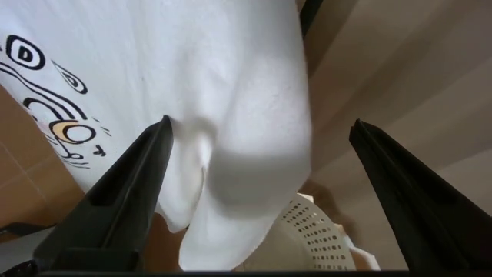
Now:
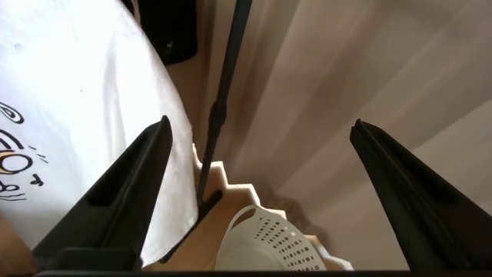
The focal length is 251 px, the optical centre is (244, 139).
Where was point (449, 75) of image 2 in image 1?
out of view
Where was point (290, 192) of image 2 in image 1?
[323, 179]
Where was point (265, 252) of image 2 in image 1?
[289, 234]
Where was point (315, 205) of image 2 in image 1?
[348, 195]
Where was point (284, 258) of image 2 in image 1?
[308, 242]
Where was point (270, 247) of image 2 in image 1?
[295, 230]
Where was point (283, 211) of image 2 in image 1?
[311, 197]
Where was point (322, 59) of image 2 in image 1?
[386, 42]
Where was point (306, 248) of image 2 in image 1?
[334, 237]
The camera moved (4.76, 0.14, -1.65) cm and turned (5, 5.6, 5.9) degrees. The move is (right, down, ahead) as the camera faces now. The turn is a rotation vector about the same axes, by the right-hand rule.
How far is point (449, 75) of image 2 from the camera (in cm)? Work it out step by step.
In image 1: out of view, so can't triangulate
Estimated depth ≈ 46.5 cm
